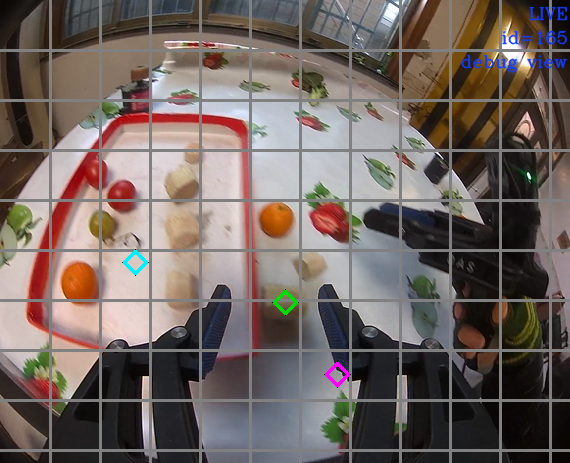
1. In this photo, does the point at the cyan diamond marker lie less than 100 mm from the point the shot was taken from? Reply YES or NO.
NO
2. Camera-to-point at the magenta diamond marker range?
161 mm
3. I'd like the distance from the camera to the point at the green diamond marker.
164 mm
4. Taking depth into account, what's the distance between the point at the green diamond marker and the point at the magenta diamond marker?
88 mm
